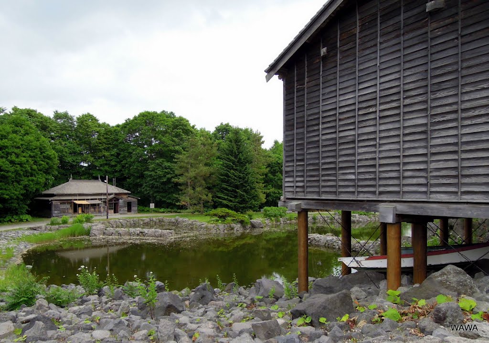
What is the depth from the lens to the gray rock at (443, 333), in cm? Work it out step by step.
Edge pixels: (434, 330), (452, 336)
Physical size across the line of sight ≈ 24.0 cm
Size in pixels = √((452 − 434)² + (336 − 330)²) = 19 px
Focal length ≈ 310 px
Depth = focal length × physical size / size in pixels = 310 × 24.0 / 19 = 391.6 cm
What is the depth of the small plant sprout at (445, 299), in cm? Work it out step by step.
Edge pixels: (435, 300), (452, 297)
Physical size across the line of sight ≈ 25.4 cm
Size in pixels = √((452 − 435)² + (300 − 297)²) = 17 px
Depth = focal length × physical size / size in pixels = 310 × 25.4 / 17 = 463.2 cm
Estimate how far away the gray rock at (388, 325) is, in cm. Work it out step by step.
Edge pixels: (380, 324), (398, 324)
Physical size across the line of sight ≈ 26.6 cm
Size in pixels = 398 − 380 = 18 px
Depth = focal length × physical size / size in pixels = 310 × 26.6 / 18 = 458.1 cm
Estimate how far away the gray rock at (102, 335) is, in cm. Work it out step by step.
Edge pixels: (91, 335), (110, 335)
Physical size across the line of sight ≈ 35.8 cm
Size in pixels = 110 − 91 = 19 px
Depth = focal length × physical size / size in pixels = 310 × 35.8 / 19 = 584.1 cm
